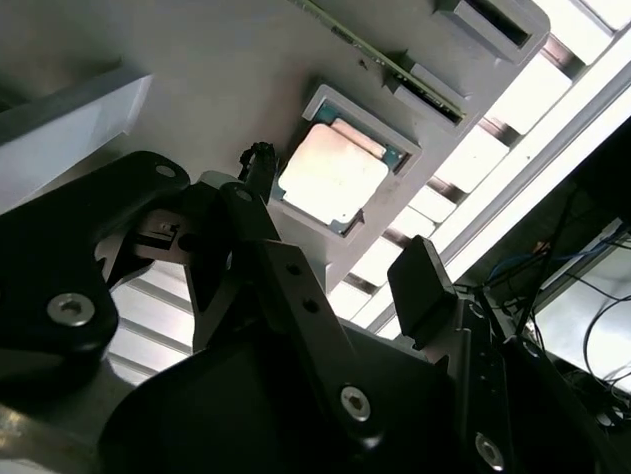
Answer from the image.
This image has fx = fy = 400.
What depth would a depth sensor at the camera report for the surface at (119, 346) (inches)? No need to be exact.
11 inches
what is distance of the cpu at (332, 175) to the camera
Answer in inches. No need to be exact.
7 inches
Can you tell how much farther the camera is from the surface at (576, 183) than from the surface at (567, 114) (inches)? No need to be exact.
34 inches
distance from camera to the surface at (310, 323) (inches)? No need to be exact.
3 inches
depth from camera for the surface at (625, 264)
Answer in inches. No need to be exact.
43 inches
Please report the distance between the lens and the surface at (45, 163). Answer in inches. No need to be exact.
5 inches
